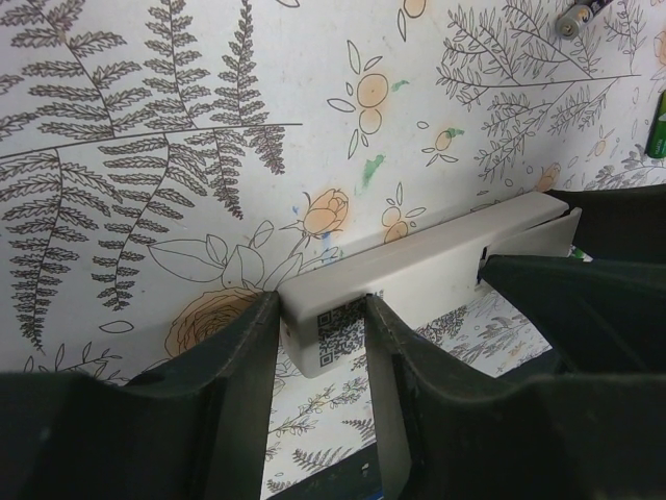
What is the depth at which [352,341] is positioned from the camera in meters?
0.158

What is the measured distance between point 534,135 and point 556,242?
5.4cm

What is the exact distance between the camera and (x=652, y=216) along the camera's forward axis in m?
0.181

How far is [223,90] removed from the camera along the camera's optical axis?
0.359ft

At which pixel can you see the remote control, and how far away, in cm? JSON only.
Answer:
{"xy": [437, 266], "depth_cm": 16.4}

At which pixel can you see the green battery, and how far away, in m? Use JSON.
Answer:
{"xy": [661, 124], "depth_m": 0.251}

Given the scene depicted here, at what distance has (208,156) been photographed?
0.115 metres

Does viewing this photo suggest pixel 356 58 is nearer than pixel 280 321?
Yes

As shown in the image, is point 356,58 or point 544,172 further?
point 544,172

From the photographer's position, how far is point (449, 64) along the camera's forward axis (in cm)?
14.7

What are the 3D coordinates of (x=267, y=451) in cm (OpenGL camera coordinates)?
(-2.7, -9.3, -19.1)

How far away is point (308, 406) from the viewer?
0.192 metres

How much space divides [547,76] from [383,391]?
6.35 inches

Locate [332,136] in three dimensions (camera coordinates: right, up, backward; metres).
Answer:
(0.003, 0.038, -0.134)

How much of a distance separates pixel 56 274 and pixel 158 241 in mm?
27

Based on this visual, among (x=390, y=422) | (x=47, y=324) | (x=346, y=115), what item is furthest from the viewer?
(x=346, y=115)

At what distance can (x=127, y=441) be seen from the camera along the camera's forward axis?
4.2 cm

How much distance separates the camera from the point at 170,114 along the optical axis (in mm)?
105
